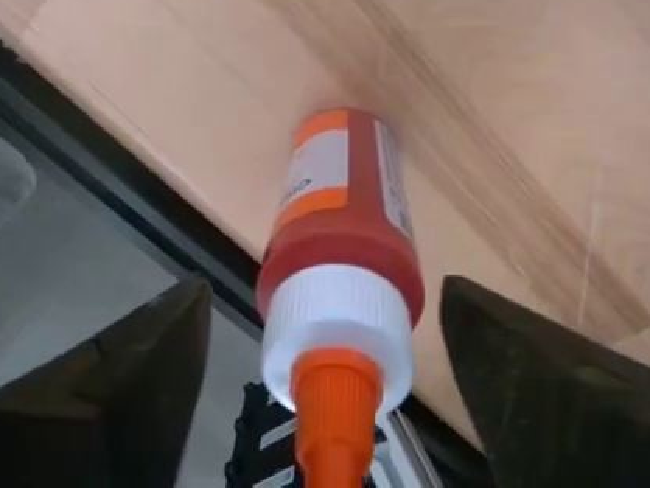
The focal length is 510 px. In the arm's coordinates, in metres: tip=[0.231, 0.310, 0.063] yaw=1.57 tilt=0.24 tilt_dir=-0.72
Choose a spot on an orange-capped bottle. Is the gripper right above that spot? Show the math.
Orange-capped bottle: pixel (338, 246)
Spot straight below the gripper: (351, 160)
Gap right in the picture ≈ 0.001 m
Gap up in the picture ≈ 0.021 m (measured parallel to the ground, though from here the point appears below the landing spot)
Picture right, in the arm's axes = (cos(yaw), sin(yaw)) = (cos(1.57), sin(1.57)) = (0.001, 1.000)
Picture up, in the arm's axes = (-sin(yaw), cos(yaw)) = (-1.000, 0.001)
Move = gap right × picture right + gap up × picture up = 0.001 × (0.001, 1.000) + 0.021 × (-1.000, 0.001) = (-0.021, 0.001) m
Goal = tip + move = (0.231, 0.310) + (-0.021, 0.001) = (0.210, 0.311) m
Length of the move = √((-0.021)² + 0.001²) = 0.021 m
Lined up (within 0.02 m)? 0.021 ≥ 0.02, so no
